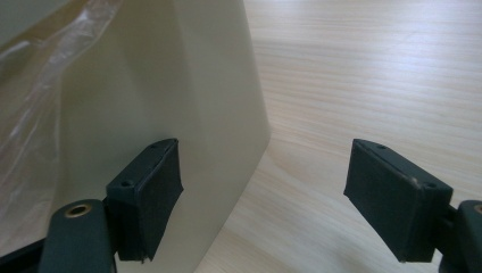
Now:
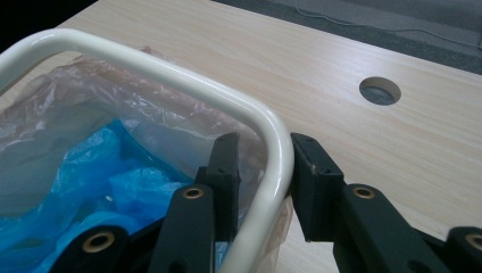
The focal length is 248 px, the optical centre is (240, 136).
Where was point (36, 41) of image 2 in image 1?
out of view
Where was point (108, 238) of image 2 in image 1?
on the gripper
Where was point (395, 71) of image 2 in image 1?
out of view
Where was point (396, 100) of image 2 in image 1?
out of view
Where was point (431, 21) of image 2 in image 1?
out of view
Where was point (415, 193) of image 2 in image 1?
out of view
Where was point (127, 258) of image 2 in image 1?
on the gripper
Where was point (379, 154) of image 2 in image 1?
out of view
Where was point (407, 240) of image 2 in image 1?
on the gripper
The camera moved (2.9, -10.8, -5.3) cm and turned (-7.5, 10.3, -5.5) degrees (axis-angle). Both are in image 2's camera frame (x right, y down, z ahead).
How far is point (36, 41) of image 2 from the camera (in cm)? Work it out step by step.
In image 1: out of view, so can't triangulate
Depth by eye: about 11.3 cm
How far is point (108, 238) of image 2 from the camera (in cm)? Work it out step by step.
In image 1: it moves with the camera, so can't triangulate
Depth by eye: about 5.5 cm
